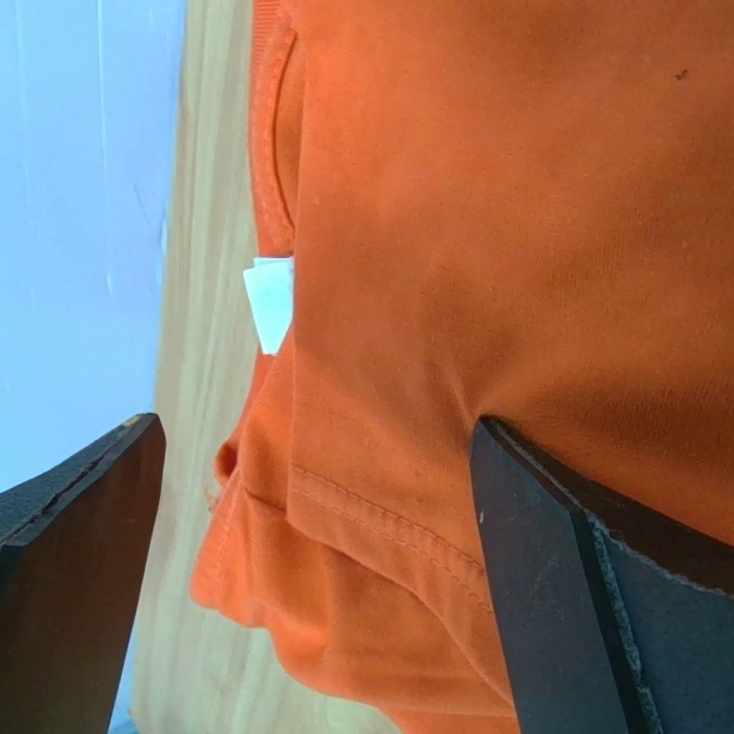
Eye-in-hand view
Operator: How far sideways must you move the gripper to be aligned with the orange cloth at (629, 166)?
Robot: Close to 5 centimetres to the right.
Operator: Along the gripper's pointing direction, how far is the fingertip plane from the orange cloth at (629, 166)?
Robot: Roughly 1 centimetre ahead of the tips.
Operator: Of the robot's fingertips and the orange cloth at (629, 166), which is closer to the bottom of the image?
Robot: The robot's fingertips are closer to the bottom edge than the orange cloth at (629, 166).
